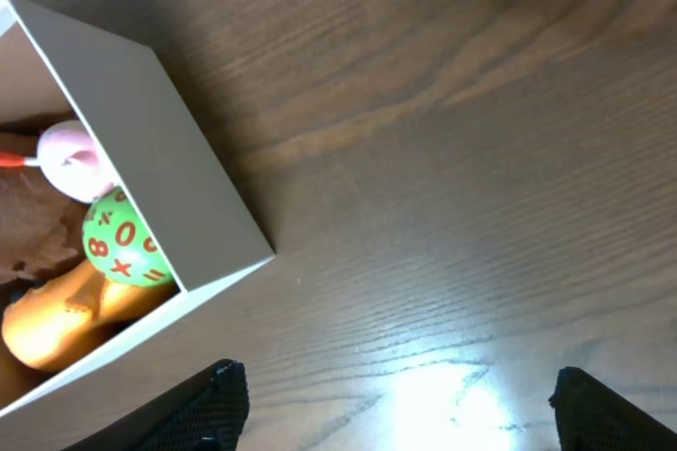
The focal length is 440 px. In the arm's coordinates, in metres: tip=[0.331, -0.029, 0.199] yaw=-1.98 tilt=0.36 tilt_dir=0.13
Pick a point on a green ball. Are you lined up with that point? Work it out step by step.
Green ball: pixel (123, 253)
Going straight down, the gripper lands at: (456, 254)
Offset right in the picture ≈ -0.178 m
Offset up in the picture ≈ 0.007 m
Picture right, in the arm's axes = (cos(yaw), sin(yaw)) = (cos(-1.98), sin(-1.98)) = (-0.398, -0.917)
Picture up, in the arm's axes = (-sin(yaw), cos(yaw)) = (0.917, -0.398)
Move = offset right × picture right + offset up × picture up = -0.178 × (-0.398, -0.917) + 0.007 × (0.917, -0.398) = (0.077, 0.160) m
Goal = tip + move = (0.331, -0.029) + (0.077, 0.160) = (0.408, 0.131) m
Length of the move = √(0.077² + 0.160²) = 0.178 m
Lined up (within 0.02 m)? 0.178 ≥ 0.02, so no
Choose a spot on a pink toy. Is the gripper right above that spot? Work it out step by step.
Pink toy: pixel (75, 166)
Going straight down, the gripper lands at: (456, 254)
Offset right in the picture ≈ -0.250 m
Offset up in the picture ≈ 0.056 m
Picture right, in the arm's axes = (cos(yaw), sin(yaw)) = (cos(-1.98), sin(-1.98)) = (-0.398, -0.917)
Picture up, in the arm's axes = (-sin(yaw), cos(yaw)) = (0.917, -0.398)
Move = offset right × picture right + offset up × picture up = -0.250 × (-0.398, -0.917) + 0.056 × (0.917, -0.398) = (0.151, 0.207) m
Goal = tip + move = (0.331, -0.029) + (0.151, 0.207) = (0.482, 0.178) m
Length of the move = √(0.151² + 0.207²) = 0.256 m
Lined up (within 0.02 m)? 0.256 ≥ 0.02, so no
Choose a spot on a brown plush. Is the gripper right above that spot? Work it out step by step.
Brown plush: pixel (28, 218)
Going straight down, the gripper lands at: (456, 254)
Offset right in the picture ≈ -0.286 m
Offset up in the picture ≈ 0.021 m
Picture right, in the arm's axes = (cos(yaw), sin(yaw)) = (cos(-1.98), sin(-1.98)) = (-0.398, -0.917)
Picture up, in the arm's axes = (-sin(yaw), cos(yaw)) = (0.917, -0.398)
Move = offset right × picture right + offset up × picture up = -0.286 × (-0.398, -0.917) + 0.021 × (0.917, -0.398) = (0.133, 0.254) m
Goal = tip + move = (0.331, -0.029) + (0.133, 0.254) = (0.464, 0.225) m
Length of the move = √(0.133² + 0.254²) = 0.287 m
Lined up (within 0.02 m)? 0.287 ≥ 0.02, so no
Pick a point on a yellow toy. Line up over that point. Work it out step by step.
Yellow toy: pixel (51, 320)
Going straight down, the gripper lands at: (456, 254)
Offset right in the picture ≈ -0.265 m
Offset up in the picture ≈ -0.046 m
Picture right, in the arm's axes = (cos(yaw), sin(yaw)) = (cos(-1.98), sin(-1.98)) = (-0.398, -0.917)
Picture up, in the arm's axes = (-sin(yaw), cos(yaw)) = (0.917, -0.398)
Move = offset right × picture right + offset up × picture up = -0.265 × (-0.398, -0.917) + (-0.046) × (0.917, -0.398) = (0.063, 0.261) m
Goal = tip + move = (0.331, -0.029) + (0.063, 0.261) = (0.394, 0.232) m
Length of the move = √(0.063² + 0.261²) = 0.268 m
Lined up to begin with (within 0.02 m)? 0.268 ≥ 0.02, so no
